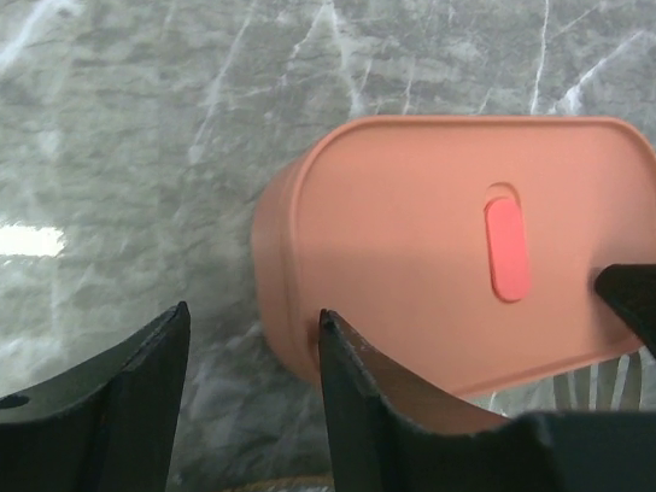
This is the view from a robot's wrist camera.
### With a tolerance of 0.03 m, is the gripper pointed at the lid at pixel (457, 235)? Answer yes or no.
no

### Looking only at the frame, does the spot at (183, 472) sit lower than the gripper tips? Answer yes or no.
yes

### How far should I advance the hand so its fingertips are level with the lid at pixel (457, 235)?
0.037 m

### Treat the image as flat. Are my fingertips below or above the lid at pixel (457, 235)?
below

